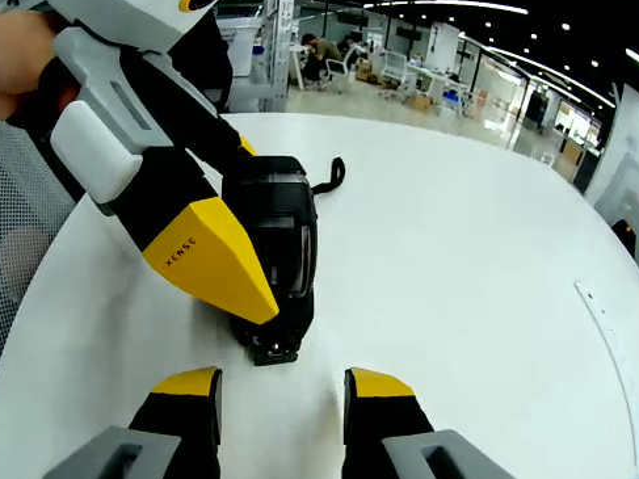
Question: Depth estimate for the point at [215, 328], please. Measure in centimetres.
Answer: It's about 15.6 centimetres away.

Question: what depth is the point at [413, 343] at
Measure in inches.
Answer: Depth: 6.7 inches.

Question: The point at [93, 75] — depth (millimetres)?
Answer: Estimated at 56 millimetres.

